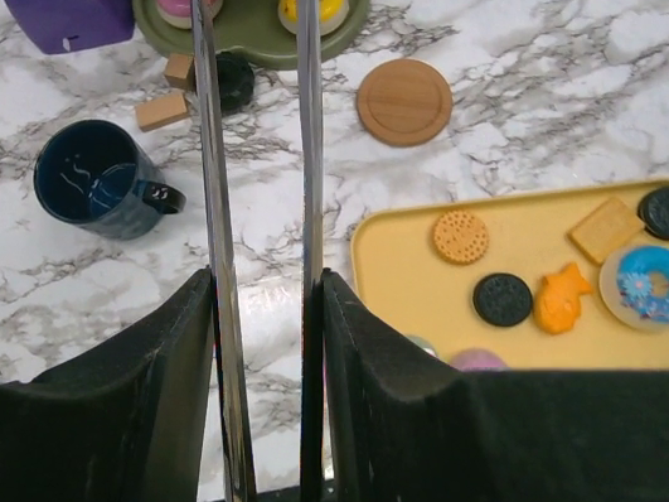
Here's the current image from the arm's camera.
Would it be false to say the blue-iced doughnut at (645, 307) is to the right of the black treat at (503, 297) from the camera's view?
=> No
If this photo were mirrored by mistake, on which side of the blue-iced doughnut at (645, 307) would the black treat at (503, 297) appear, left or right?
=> Right
